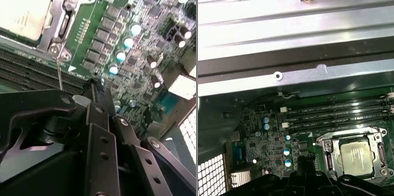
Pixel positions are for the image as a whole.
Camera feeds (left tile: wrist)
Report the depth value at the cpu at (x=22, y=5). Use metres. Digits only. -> 0.179
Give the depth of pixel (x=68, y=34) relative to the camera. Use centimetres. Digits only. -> 19.7
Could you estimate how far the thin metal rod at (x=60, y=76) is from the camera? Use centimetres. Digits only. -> 22.0
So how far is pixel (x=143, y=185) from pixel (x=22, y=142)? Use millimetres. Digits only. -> 57
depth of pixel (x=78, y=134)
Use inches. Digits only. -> 4.1
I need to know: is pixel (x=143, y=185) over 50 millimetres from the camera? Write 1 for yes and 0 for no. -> 1
